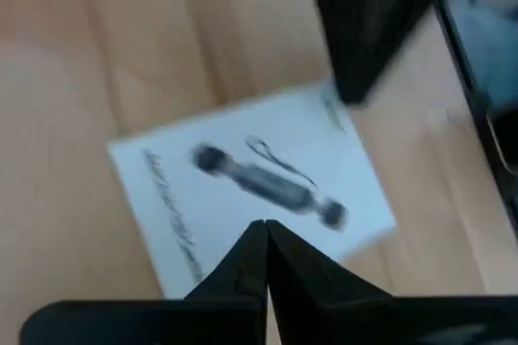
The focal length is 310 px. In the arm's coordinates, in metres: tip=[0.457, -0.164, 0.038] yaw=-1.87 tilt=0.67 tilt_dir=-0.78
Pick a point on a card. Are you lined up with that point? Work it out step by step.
Card: at (250, 193)
Spot straight below the gripper: (231, 234)
Offset right in the image ≈ 0.009 m
Offset up in the image ≈ 0.019 m
Image right, in the arm's axes = (cos(yaw), sin(yaw)) = (cos(-1.87), sin(-1.87)) = (-0.295, -0.956)
Image up, in the arm's axes = (-sin(yaw), cos(yaw)) = (0.956, -0.295)
Move = offset right × image right + offset up × image up = 0.009 × (-0.295, -0.956) + 0.019 × (0.956, -0.295) = (0.016, -0.014) m
New position = tip + move = (0.457, -0.164) + (0.016, -0.014) = (0.473, -0.178) m
Distance to move = √(0.016² + (-0.014)²) = 0.021 m
Lined up (within 0.02 m)? 0.021 ≥ 0.02, so no
